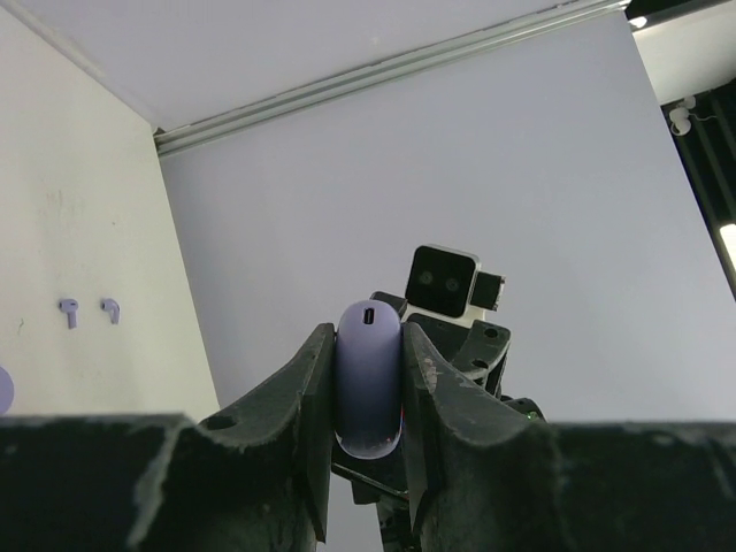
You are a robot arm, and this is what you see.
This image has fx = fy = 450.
**Question:** Let me know the depth of the spot at column 284, row 166. A rough figure will do.
**Answer:** About 87 cm.

**Question:** How far does the camera sit from the spot at column 562, row 64? A rough figure will do.
**Answer:** Maybe 86 cm.

**Question:** How far from the camera would you say the spot at column 165, row 55 is? A rough figure will do.
**Answer:** It's about 68 cm away.

**Question:** What's the z-distance of the spot at column 499, row 246 from the camera? A rough figure will do.
**Answer:** Roughly 82 cm.

**Question:** Using depth, how far is the spot at column 165, row 55 from the spot at column 434, row 60? A rough figure will do.
**Answer:** Estimated: 48 cm.

**Question:** Give the depth of the spot at column 434, row 60 relative to the camera. A rough figure will do.
**Answer:** Close to 86 cm.

**Question:** From this vantage point, how far off is the spot at column 313, row 429? A rough figure will do.
**Answer:** Roughly 9 cm.

